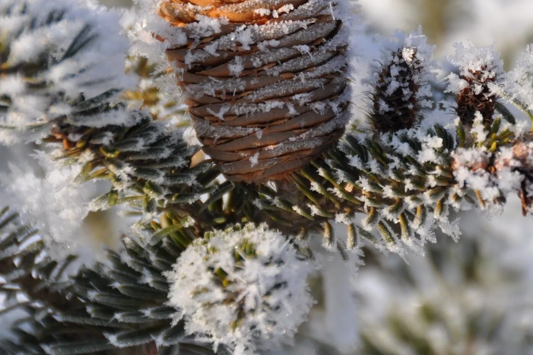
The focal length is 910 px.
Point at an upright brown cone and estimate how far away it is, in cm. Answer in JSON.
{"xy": [256, 35], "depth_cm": 16.7}
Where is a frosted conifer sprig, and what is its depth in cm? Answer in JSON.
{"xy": [532, 155], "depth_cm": 15.8}
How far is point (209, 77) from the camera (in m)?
0.169
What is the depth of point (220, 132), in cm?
17.1
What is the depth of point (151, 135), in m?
0.166
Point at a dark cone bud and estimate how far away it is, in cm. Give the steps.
Position in the image: (475, 83)
Edge pixels: (473, 46), (475, 121)
Apparent size = √((475 − 473)² + (121 − 46)²) = 75 px
Actual size ≈ 1.4 cm
Distance = focal length × actual size ÷ apparent size = 910 × 1.4 ÷ 75 = 17.0 cm
